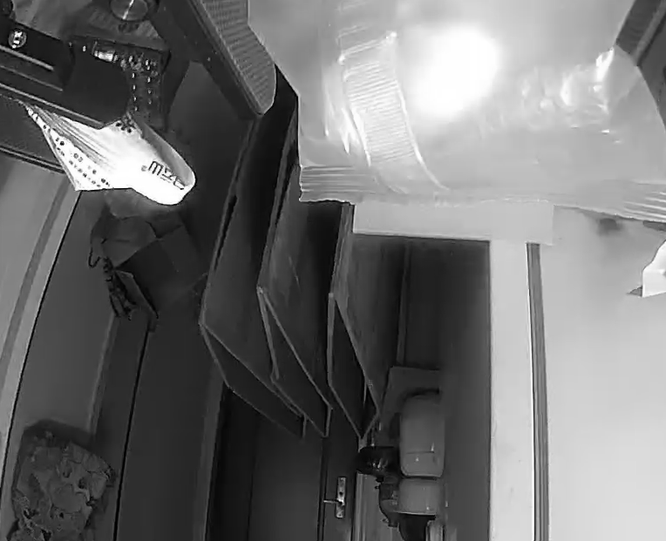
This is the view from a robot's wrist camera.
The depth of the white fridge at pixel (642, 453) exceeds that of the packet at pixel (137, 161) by 30.0 cm.
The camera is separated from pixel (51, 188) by 142.7 cm.
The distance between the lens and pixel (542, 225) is 54.7 cm.
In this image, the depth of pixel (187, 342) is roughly 307.7 cm.
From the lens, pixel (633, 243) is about 54.7 cm away.
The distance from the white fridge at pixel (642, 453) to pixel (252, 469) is 313.5 cm.
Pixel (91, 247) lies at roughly 173.7 cm from the camera.
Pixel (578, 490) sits 43.4 cm from the camera.
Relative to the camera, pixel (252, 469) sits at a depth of 325.8 cm.
